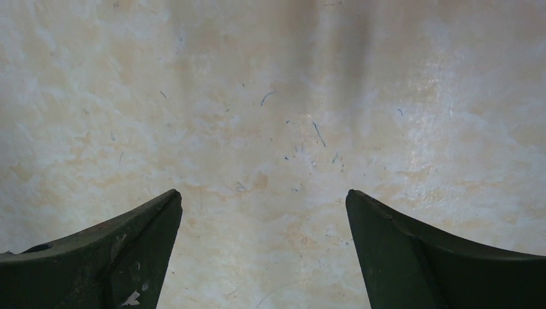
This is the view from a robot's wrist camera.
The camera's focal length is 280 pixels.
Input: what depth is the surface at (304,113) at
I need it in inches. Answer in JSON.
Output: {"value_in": 9.3}
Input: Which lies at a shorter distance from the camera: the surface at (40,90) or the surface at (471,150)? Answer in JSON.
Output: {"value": "surface at (471,150)"}
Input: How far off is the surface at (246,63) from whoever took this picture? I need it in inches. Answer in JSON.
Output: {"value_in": 9.1}
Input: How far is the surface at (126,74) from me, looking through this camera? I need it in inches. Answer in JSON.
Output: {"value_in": 10.5}
